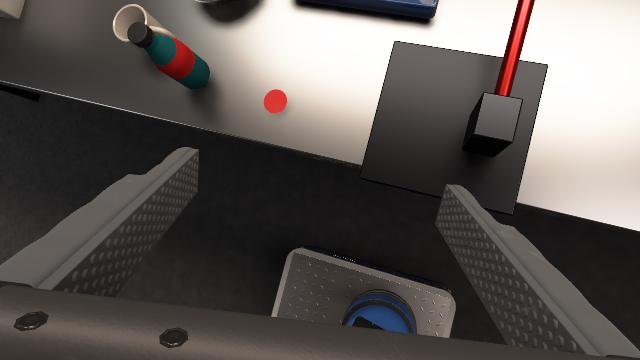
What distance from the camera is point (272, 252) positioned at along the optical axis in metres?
1.565

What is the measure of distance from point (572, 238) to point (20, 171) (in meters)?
2.363

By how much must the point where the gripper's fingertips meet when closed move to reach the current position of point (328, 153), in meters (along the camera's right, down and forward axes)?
(0.014, -0.049, 0.464)

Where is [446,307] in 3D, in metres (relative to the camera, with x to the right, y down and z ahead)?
(0.372, 0.375, 1.156)

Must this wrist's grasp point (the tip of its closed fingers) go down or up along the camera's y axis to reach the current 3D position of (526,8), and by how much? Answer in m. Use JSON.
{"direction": "up", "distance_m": 0.222}

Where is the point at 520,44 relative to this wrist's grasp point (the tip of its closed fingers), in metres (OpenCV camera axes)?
(0.256, -0.178, 0.295)

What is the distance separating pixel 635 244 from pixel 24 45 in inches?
71.38

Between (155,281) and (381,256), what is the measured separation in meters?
0.954

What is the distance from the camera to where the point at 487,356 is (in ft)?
0.246

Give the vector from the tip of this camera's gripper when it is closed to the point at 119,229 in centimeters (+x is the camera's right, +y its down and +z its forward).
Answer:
(-6.3, 1.1, -8.7)

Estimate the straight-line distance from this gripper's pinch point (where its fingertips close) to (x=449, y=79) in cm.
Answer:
49.6

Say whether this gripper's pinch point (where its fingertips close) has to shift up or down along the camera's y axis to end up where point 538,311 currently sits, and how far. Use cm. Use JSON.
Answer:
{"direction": "down", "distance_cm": 3.5}

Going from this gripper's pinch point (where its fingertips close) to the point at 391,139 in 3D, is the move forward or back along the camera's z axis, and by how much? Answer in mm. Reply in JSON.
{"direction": "forward", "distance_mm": 429}

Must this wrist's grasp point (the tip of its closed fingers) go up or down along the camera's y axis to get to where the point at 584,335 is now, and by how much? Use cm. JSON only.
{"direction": "down", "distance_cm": 3.7}

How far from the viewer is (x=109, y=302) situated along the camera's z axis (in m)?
0.074

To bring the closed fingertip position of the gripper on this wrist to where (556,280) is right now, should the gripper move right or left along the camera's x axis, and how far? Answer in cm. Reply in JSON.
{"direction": "right", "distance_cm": 7.6}

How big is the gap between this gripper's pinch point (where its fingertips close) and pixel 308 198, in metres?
1.352

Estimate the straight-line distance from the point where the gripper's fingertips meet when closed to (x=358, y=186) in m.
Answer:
1.321

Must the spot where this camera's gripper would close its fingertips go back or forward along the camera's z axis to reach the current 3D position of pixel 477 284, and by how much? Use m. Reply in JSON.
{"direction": "back", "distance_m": 0.052}

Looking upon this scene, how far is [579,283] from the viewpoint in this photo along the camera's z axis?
132.6cm
